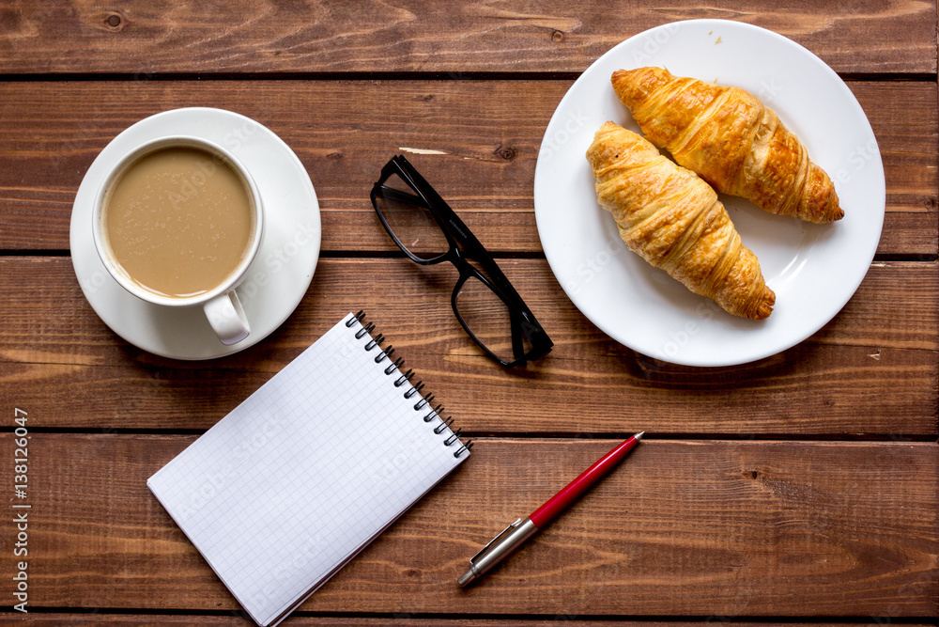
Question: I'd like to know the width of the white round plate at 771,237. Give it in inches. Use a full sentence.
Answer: The white round plate at 771,237 is approximately 7.6 inches in width.

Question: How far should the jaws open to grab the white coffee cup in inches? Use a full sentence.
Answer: Width-wise, the white coffee cup comes in at 3.2 inches.

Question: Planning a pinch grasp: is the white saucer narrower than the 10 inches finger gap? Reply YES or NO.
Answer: YES

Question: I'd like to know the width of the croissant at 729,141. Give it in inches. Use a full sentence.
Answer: The breadth of the croissant at 729,141 is about 2.0 inches.

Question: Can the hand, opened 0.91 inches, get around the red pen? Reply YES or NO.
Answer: YES

